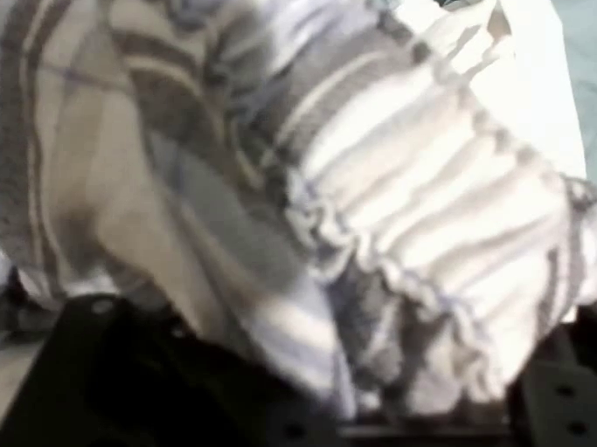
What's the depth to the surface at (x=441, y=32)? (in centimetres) That's 41.5 centimetres.
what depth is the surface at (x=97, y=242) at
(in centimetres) Somewhere near 11.4 centimetres.
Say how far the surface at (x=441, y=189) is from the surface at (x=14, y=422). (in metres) I'd say 0.072 metres.
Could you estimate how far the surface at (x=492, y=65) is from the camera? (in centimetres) I'd estimate 41.2 centimetres.
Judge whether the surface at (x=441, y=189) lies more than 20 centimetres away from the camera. No.
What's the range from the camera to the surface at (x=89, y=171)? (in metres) Roughly 0.111 metres from the viewpoint.
